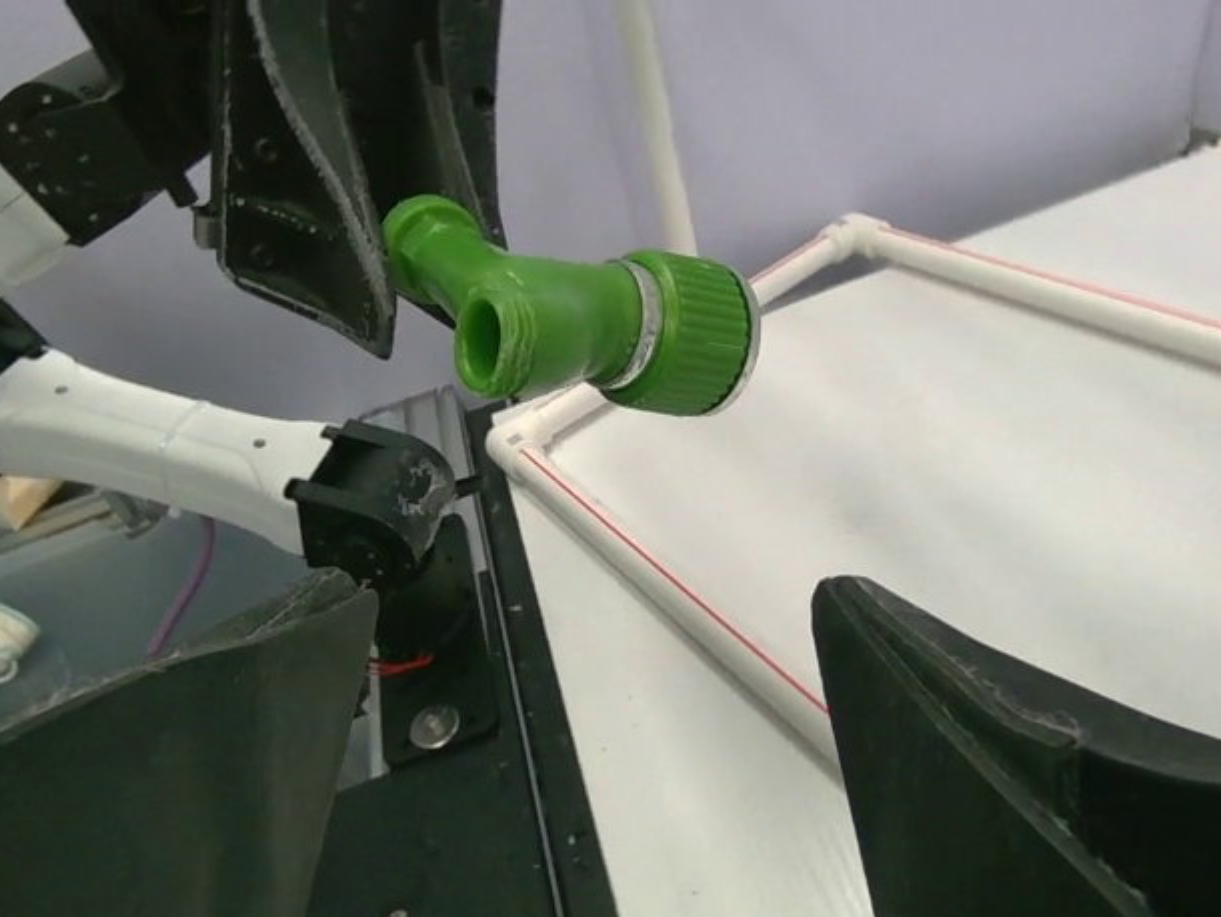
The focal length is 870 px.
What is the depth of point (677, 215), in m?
0.660
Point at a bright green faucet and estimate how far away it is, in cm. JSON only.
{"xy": [639, 325], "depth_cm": 18.5}
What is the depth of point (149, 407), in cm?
49.0
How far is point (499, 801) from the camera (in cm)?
46.5
